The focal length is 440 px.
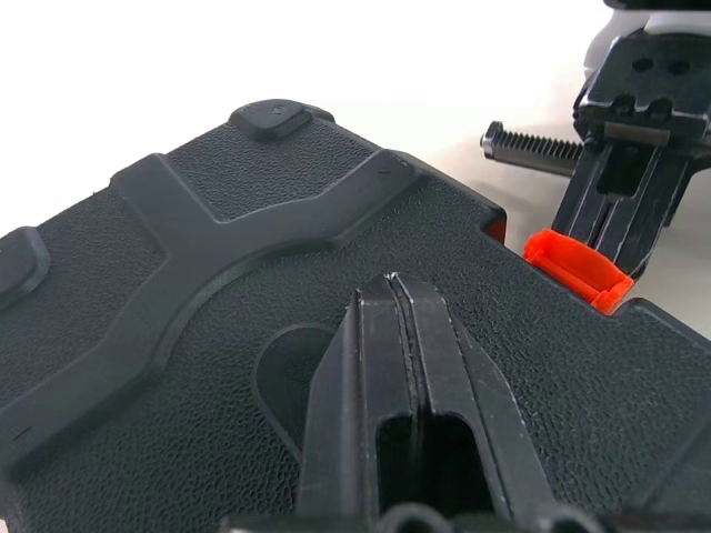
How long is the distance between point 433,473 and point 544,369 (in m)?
0.042

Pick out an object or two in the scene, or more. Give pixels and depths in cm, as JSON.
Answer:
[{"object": "case", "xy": [223, 289], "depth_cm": 10.7}]

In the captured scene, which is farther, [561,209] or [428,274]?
[561,209]

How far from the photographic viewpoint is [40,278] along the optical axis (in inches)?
4.57

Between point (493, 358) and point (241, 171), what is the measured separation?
8.6 centimetres

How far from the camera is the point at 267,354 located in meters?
0.096

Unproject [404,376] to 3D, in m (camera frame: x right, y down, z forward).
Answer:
(0.007, 0.015, 0.061)

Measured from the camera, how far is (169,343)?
10.0 cm

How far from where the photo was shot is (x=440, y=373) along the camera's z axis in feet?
0.204

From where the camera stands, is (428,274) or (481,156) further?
(481,156)

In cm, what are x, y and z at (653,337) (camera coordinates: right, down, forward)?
(6.1, 1.4, 8.9)

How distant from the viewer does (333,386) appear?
62mm

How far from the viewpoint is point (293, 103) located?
0.444 ft

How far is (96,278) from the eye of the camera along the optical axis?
0.114m

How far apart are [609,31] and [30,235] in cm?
19.3

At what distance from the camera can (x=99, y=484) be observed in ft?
0.280

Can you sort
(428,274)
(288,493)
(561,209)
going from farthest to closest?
(561,209)
(428,274)
(288,493)

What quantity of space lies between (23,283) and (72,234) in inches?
0.70
